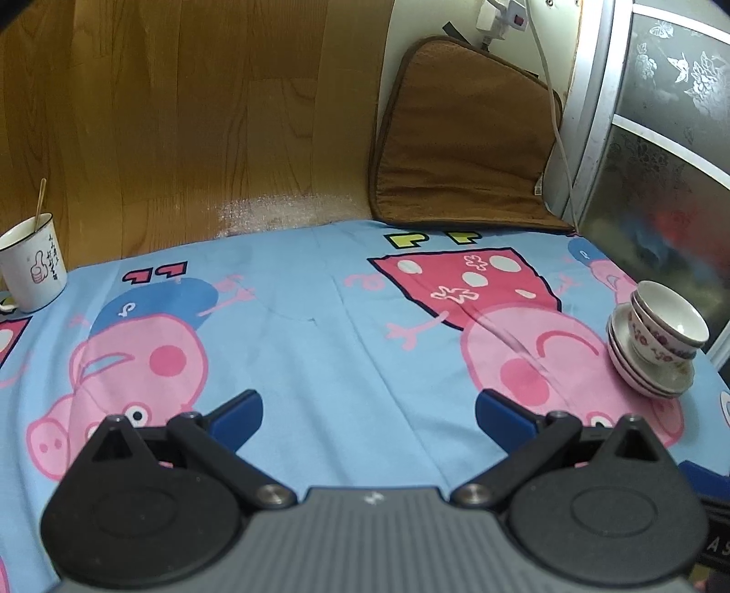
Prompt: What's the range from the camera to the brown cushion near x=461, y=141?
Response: 18.7 in

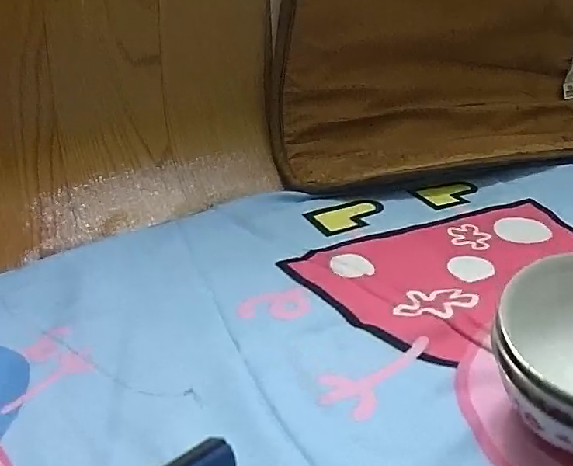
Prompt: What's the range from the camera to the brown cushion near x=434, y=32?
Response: 19.9 in

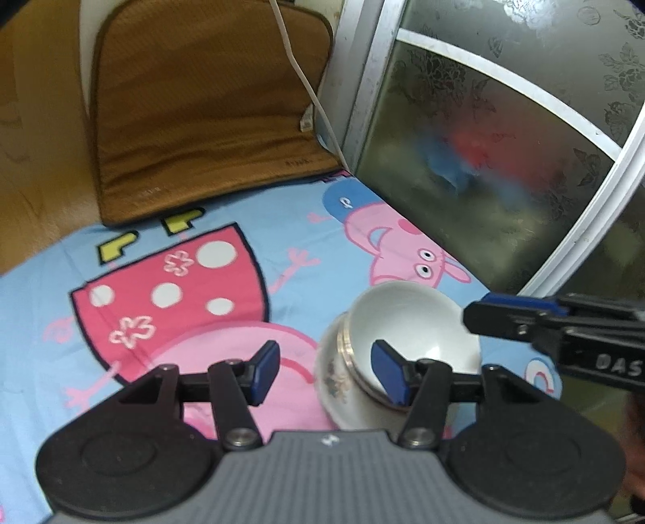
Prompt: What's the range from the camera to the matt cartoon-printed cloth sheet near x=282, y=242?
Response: 12.6 in

